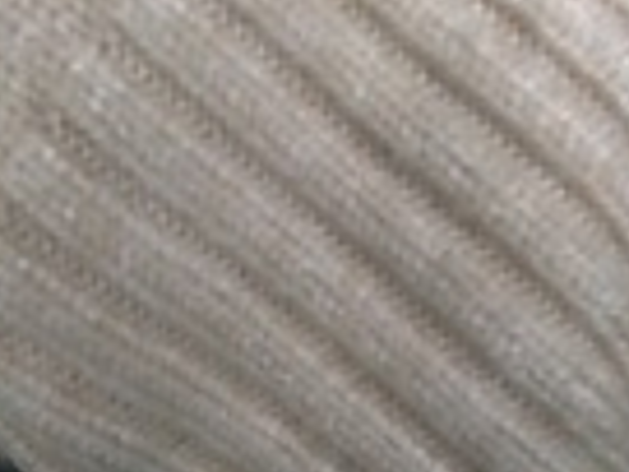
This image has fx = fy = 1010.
[request] Tell me the distance from the viewpoint to the spot at pixel column 460, row 358.
[reply] About 7.0 centimetres.
[request] The spot at pixel column 608, row 344: less than 4 centimetres from camera? True or false?
[reply] False.
[request] Is it more than 4.9 centimetres from the camera to the spot at pixel column 242, row 441? True or false?
[reply] True.
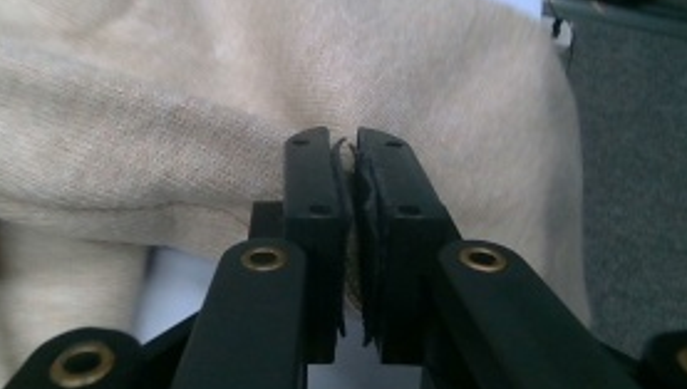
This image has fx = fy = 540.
[request] Tell me the distance from the viewpoint to the spot at pixel column 427, row 147.
[reply] About 13.8 centimetres.
[request] The spot at pixel column 385, row 353: less than 6 centimetres from camera? True or false?
[reply] False.
[request] Is it more than 20 centimetres from the camera to the spot at pixel column 120, row 83? True or false?
[reply] False.
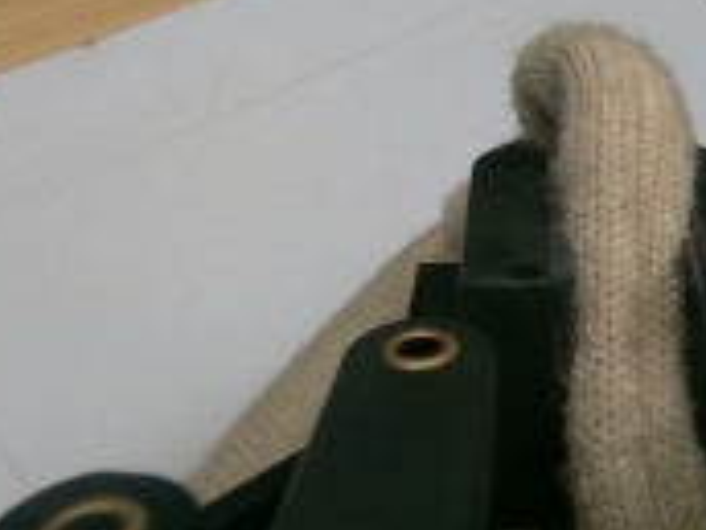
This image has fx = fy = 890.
[request] Tell me the distance from the viewpoint to the spot at pixel column 34, row 215.
[reply] About 24.8 centimetres.
[request] The spot at pixel column 367, row 71: less than 20 centimetres from camera? True or false?
[reply] False.
[request] Is it more than 10 centimetres from the camera to the spot at pixel column 22, row 43? True or false?
[reply] True.
